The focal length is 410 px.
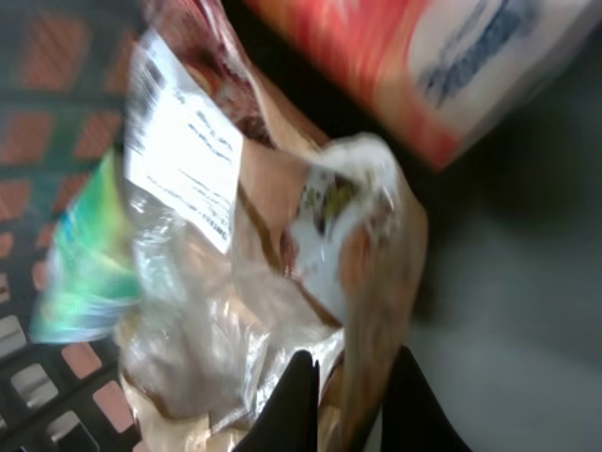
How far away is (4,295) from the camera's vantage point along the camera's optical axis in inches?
8.21

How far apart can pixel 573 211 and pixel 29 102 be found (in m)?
0.15

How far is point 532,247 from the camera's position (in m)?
0.11

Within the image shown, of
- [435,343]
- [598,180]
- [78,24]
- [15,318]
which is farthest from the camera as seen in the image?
[15,318]

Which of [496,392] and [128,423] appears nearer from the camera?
[496,392]

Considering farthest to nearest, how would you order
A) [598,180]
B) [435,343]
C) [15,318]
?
1. [15,318]
2. [435,343]
3. [598,180]

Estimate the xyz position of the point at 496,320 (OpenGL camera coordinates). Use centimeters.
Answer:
(5.9, -2.9, -11.8)

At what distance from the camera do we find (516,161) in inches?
3.98

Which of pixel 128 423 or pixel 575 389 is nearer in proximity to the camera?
pixel 575 389

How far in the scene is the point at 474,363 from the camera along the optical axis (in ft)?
0.42

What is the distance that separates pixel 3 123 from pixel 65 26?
0.04m

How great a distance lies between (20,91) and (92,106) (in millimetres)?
21

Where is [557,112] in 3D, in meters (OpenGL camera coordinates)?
(0.062, 0.028, -0.092)

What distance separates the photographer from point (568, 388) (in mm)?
112

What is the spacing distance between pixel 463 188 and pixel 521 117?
24 millimetres

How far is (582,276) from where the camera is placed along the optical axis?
100 millimetres

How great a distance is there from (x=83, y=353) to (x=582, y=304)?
0.23 m

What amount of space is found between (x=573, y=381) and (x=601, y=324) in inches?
0.82

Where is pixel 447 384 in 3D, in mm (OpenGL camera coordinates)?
(51, -55, -136)

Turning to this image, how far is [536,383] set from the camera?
11.7 cm

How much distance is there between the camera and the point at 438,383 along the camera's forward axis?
138 millimetres

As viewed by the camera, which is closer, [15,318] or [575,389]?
[575,389]

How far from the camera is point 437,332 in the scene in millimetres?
131
